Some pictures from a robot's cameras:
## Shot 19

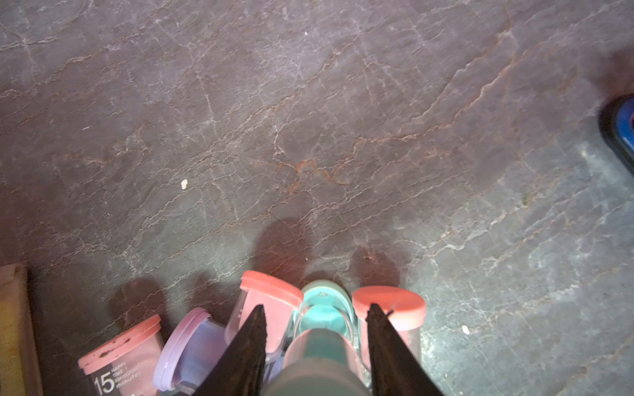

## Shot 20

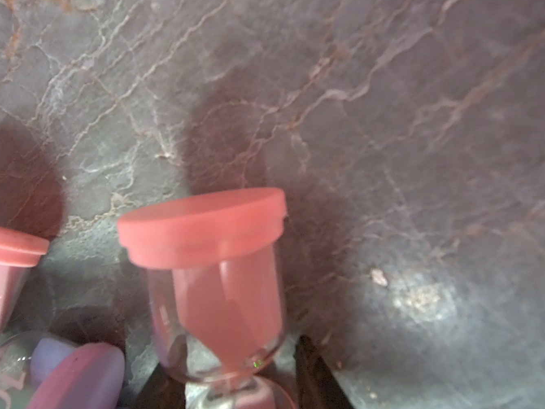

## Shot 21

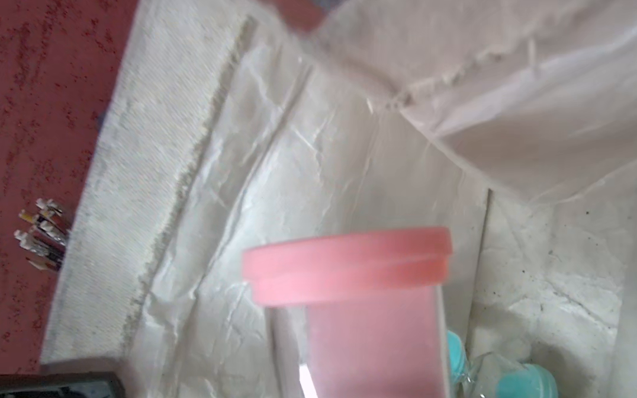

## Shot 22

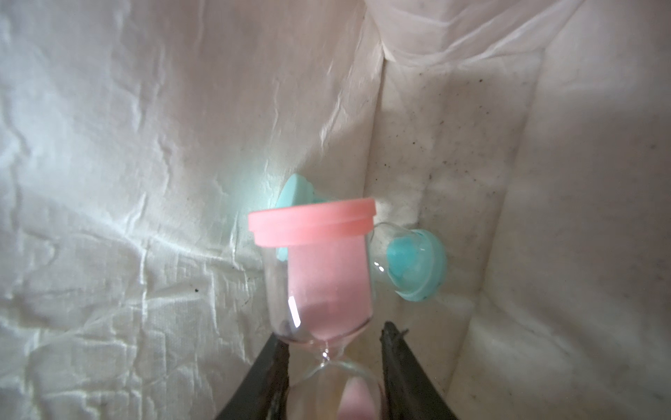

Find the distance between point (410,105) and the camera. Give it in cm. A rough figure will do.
The camera is 16 cm from point (410,105).
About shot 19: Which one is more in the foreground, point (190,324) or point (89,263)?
Point (190,324) is in front.
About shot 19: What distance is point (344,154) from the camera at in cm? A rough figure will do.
It's roughly 17 cm from the lens.
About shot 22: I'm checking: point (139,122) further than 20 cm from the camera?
no
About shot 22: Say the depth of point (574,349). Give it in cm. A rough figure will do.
Estimated at 11 cm.
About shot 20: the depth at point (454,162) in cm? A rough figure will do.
Close to 9 cm.
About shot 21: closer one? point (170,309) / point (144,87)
Point (144,87) is nearer.
